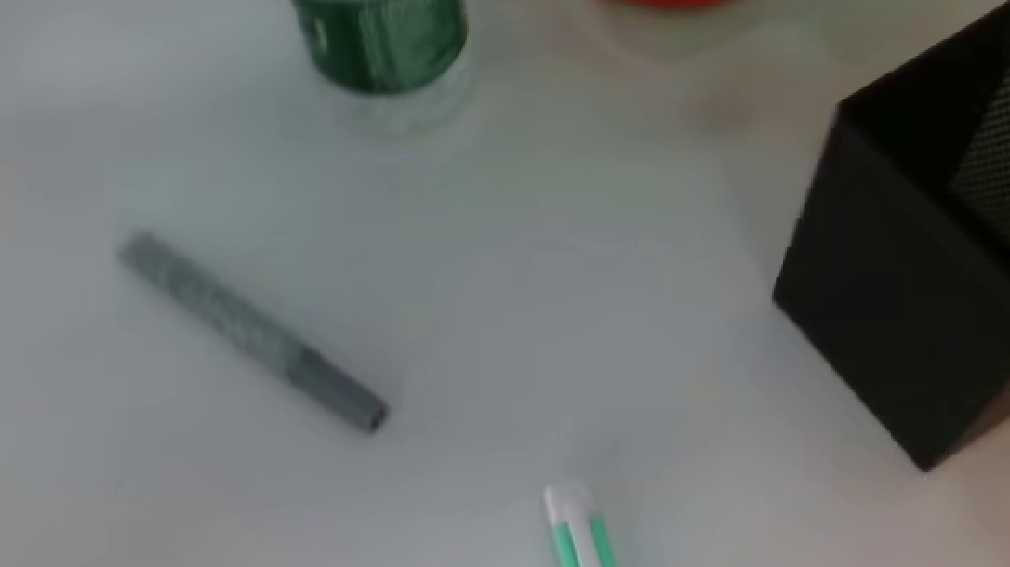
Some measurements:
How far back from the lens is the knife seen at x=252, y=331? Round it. Roughly 0.37 m from the viewpoint.
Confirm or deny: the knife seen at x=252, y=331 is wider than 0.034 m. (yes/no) no
